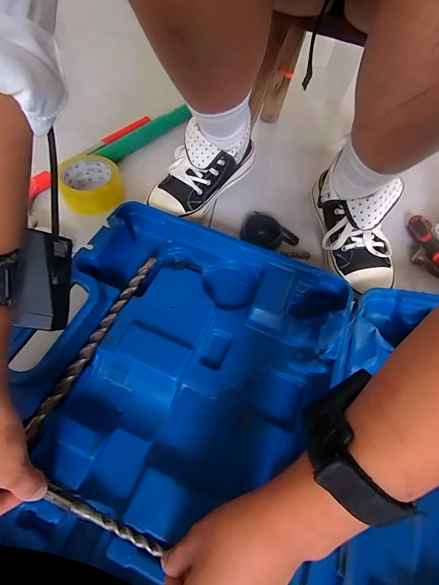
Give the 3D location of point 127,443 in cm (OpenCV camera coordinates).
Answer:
(-9.9, 16.2, 30.9)

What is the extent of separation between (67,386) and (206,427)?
0.165 metres

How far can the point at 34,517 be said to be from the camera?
26.7 centimetres

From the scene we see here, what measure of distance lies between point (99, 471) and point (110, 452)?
19 millimetres

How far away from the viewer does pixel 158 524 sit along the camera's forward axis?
0.270 meters

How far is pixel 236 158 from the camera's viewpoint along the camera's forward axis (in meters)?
0.443

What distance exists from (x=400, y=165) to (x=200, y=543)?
1.254 ft

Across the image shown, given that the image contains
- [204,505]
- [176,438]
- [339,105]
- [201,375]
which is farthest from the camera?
[339,105]

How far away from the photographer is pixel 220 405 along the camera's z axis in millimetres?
343

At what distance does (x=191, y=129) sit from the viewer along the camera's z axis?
17.11 inches

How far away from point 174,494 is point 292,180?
707 millimetres

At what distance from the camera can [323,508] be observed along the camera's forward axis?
170mm

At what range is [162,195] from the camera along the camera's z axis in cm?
47.5

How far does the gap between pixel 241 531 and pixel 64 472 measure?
188 mm

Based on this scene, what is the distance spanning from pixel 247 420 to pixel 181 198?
13.48 inches

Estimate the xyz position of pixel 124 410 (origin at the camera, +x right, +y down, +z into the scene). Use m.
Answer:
(-0.109, 0.136, 0.332)

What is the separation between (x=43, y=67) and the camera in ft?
0.576

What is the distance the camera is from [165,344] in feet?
1.146

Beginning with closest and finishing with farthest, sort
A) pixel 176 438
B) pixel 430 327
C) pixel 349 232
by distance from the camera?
pixel 430 327, pixel 176 438, pixel 349 232

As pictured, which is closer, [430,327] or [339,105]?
[430,327]

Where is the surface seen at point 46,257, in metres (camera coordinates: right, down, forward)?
(-0.120, -0.024, 0.200)

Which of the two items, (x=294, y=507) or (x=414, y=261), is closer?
(x=294, y=507)

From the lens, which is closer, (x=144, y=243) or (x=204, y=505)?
(x=204, y=505)
